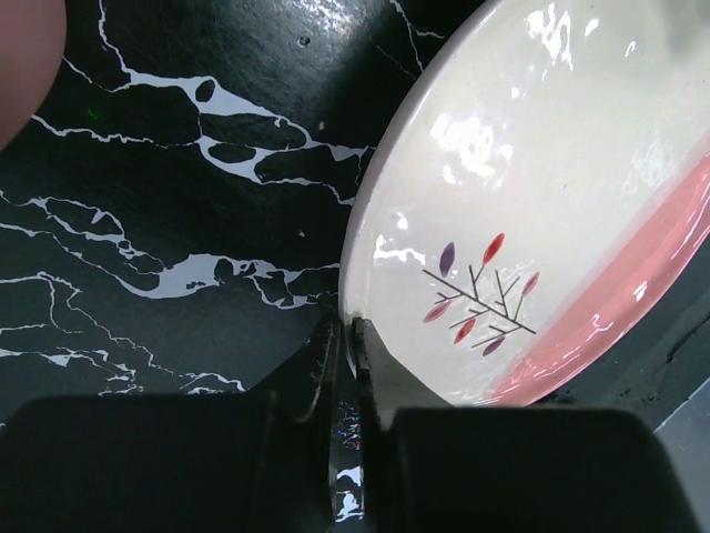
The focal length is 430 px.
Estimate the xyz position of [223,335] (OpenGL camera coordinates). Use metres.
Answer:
(-0.053, -0.026, -0.172)

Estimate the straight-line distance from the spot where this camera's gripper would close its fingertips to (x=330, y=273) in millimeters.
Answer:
32

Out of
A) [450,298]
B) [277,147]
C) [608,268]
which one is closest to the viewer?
[277,147]

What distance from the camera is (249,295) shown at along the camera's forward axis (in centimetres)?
16.7

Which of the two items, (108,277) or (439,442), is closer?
(439,442)

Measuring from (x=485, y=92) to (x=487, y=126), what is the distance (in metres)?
0.010

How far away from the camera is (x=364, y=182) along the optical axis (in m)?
0.128

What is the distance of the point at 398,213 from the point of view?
13.7cm

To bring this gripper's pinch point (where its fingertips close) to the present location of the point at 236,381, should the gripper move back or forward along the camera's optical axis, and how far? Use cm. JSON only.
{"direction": "forward", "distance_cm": 3.6}

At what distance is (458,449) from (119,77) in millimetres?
134

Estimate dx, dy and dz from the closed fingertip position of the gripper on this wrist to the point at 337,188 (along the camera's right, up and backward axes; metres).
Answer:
(-0.005, 0.049, -0.009)

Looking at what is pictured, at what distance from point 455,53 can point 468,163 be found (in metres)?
0.034

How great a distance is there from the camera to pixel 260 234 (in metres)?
0.157

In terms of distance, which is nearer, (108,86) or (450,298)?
(108,86)

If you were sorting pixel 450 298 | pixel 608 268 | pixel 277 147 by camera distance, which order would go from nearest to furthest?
pixel 277 147, pixel 450 298, pixel 608 268

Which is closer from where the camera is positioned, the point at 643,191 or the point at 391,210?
the point at 391,210

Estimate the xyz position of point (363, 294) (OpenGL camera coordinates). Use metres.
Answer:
(0.002, -0.008, -0.147)

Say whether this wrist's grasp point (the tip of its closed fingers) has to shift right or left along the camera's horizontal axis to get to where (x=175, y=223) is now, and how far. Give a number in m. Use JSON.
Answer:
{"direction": "left", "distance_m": 0.059}

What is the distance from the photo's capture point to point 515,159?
0.146 metres

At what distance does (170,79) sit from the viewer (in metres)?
0.126

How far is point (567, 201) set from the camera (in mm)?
167

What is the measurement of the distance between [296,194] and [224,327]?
0.060m

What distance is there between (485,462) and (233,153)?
0.131 meters

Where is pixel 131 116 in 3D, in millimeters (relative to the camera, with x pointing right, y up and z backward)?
(-67, 46, -127)

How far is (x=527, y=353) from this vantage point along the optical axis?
0.214 metres

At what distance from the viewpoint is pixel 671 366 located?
10.98 inches

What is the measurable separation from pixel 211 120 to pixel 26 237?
0.069 m
